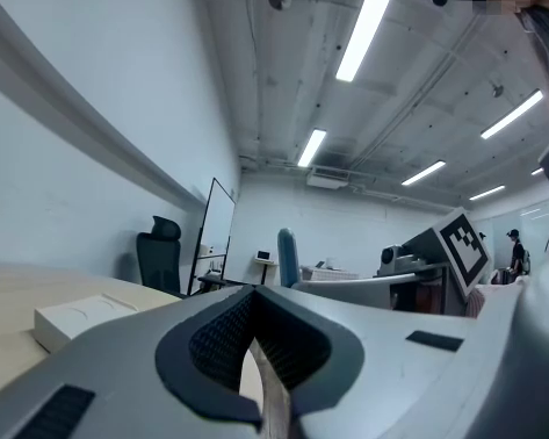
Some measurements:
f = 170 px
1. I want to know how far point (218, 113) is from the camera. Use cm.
197.3 cm
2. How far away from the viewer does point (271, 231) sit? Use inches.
167.6 in
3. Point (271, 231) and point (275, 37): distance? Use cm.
371.7 cm
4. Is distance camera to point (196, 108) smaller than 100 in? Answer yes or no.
yes
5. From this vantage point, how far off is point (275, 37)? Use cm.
138.6 cm
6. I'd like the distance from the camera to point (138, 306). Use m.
0.530 m
